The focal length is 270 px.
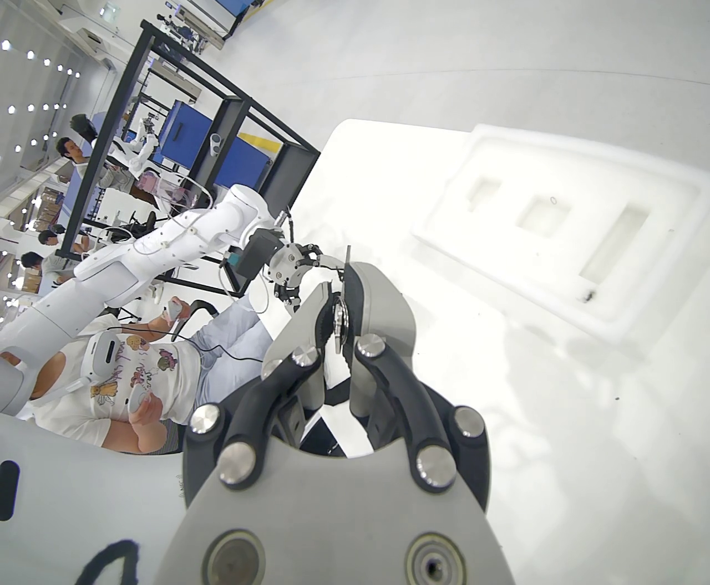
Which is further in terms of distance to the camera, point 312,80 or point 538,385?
point 312,80

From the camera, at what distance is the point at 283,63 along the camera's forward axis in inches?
95.07

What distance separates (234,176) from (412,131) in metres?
1.805

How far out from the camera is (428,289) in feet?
1.469

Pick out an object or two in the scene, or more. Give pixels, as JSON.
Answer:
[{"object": "key", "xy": [340, 318]}]

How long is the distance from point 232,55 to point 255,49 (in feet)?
2.819

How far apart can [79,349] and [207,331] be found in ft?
1.217

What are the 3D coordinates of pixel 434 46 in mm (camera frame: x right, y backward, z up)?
(440, -1314, 1211)

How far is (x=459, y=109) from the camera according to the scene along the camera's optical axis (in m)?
1.129

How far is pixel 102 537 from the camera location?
11.22 inches

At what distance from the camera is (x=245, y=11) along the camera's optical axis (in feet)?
11.643

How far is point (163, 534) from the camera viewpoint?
1.103 ft

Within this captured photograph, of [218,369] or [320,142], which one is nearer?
[218,369]

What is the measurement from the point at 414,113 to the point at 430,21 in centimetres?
63.7

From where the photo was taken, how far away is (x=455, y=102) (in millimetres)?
1151

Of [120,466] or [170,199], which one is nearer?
[120,466]

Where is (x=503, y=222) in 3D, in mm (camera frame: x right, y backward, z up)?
(215, -364, 79)

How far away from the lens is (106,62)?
3786mm
